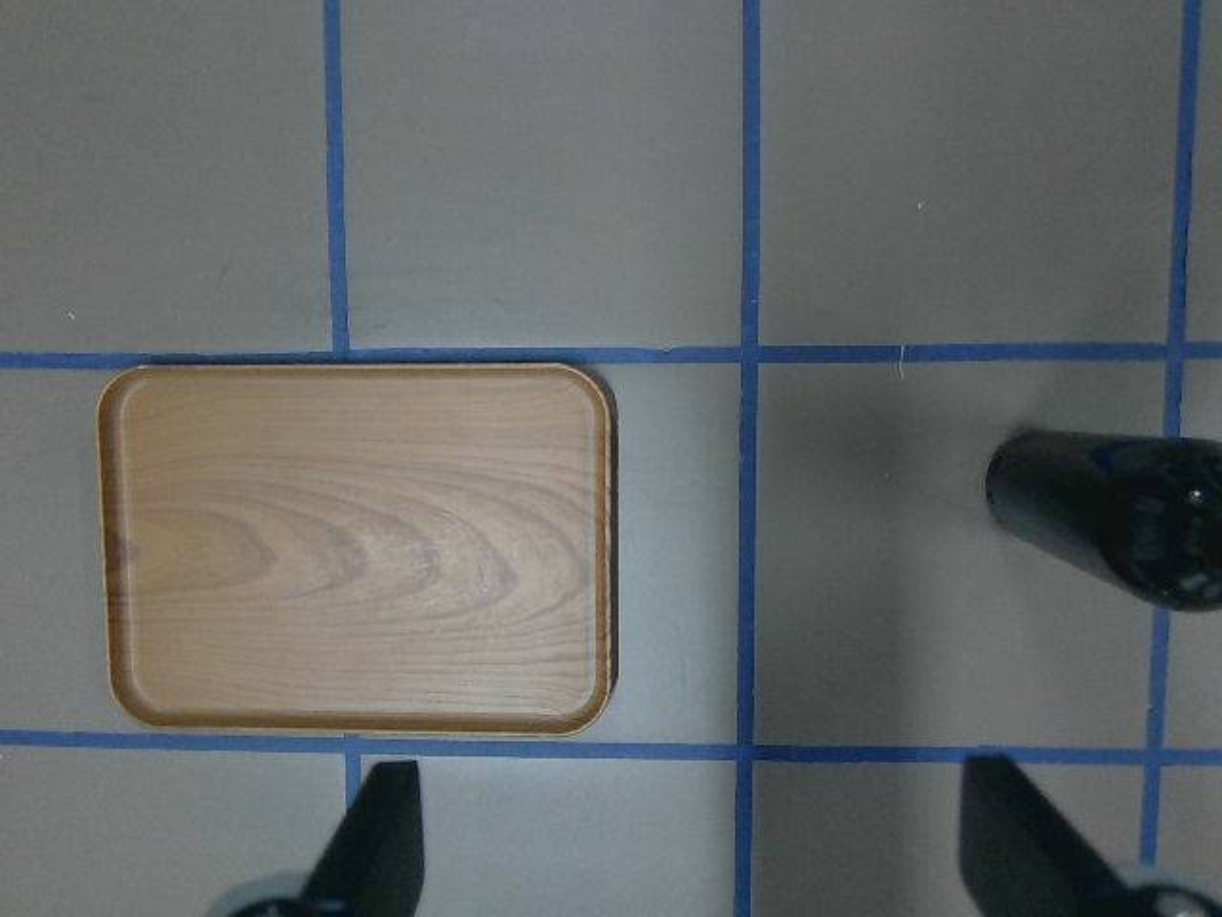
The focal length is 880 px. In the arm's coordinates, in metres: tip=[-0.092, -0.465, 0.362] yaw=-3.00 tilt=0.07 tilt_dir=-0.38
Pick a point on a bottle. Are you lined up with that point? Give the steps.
Bottle: at (1127, 507)
Spot straight below the gripper: (673, 513)
Offset right in the image ≈ 0.186 m
Offset up in the image ≈ 0.022 m
Image right, in the arm's axes = (cos(yaw), sin(yaw)) = (cos(-3.00), sin(-3.00)) = (-0.990, -0.141)
Image up, in the arm's axes = (-sin(yaw), cos(yaw)) = (0.141, -0.990)
Move = offset right · image right + offset up · image up = 0.186 · (-0.990, -0.141) + 0.022 · (0.141, -0.990) = (-0.181, -0.048) m
Target = tip + move = (-0.092, -0.465) + (-0.181, -0.048) = (-0.273, -0.513) m
Distance to move = √((-0.181)² + (-0.048)²) = 0.187 m
Lined up (within 0.02 m)? 0.187 ≥ 0.02, so no
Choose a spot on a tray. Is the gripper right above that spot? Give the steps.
Tray: at (350, 549)
Spot straight below the gripper: (673, 513)
Offset right in the image ≈ -0.195 m
Offset up in the image ≈ -0.022 m
Image right, in the arm's axes = (cos(yaw), sin(yaw)) = (cos(-3.00), sin(-3.00)) = (-0.990, -0.141)
Image up, in the arm's axes = (-sin(yaw), cos(yaw)) = (0.141, -0.990)
Move = offset right · image right + offset up · image up = -0.195 · (-0.990, -0.141) + (-0.022) · (0.141, -0.990) = (0.190, 0.049) m
Target = tip + move = (-0.092, -0.465) + (0.190, 0.049) = (0.098, -0.416) m
Distance to move = √(0.190² + 0.049²) = 0.196 m
Lined up (within 0.02 m)? 0.196 ≥ 0.02, so no
